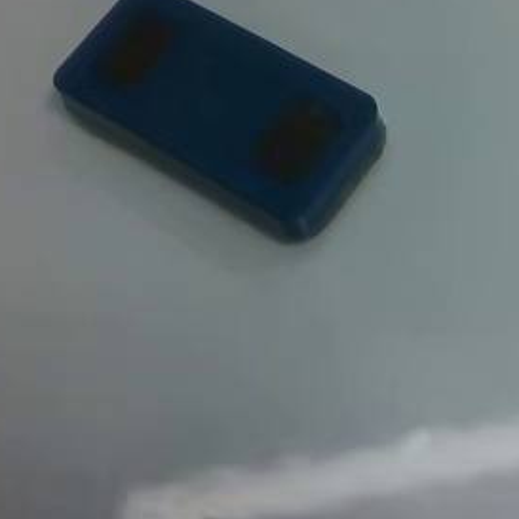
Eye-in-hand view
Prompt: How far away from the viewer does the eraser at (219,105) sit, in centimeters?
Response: ~39.5cm

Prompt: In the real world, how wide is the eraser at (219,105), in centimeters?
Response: ~5.6cm

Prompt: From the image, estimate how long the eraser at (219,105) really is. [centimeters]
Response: ~11.3cm

